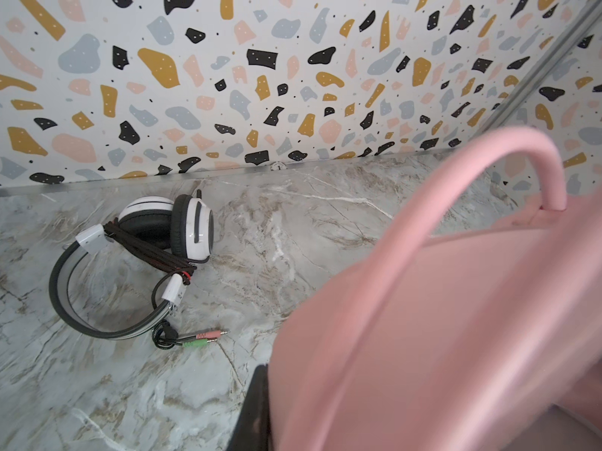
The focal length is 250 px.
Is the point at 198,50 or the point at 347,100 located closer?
the point at 198,50

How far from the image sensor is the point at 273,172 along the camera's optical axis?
1.856ft

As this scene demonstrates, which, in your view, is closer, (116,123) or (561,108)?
(116,123)

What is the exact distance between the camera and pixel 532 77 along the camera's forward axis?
675 mm

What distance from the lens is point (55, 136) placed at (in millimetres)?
389

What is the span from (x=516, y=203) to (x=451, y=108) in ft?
1.047

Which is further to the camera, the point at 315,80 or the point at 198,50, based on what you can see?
the point at 315,80

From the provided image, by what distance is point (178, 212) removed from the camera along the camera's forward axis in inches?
13.56

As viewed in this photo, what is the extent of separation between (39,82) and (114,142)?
115 millimetres

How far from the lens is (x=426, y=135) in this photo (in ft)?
2.397

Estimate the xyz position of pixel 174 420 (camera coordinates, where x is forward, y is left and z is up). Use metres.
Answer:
(0.296, 0.160, -0.230)

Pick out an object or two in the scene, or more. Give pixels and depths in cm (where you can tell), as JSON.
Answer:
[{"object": "white-and-black headphones", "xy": [159, 234], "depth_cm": 34.5}, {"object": "blurred pink band", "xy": [452, 312]}]

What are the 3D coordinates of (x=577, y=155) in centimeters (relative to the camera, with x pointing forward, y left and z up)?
(64.2, -62.8, 14.8)

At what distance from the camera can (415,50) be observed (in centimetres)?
52.0

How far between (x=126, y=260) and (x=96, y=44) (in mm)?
286

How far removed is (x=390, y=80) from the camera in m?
0.552

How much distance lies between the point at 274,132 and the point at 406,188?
340mm

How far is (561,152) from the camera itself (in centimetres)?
66.4
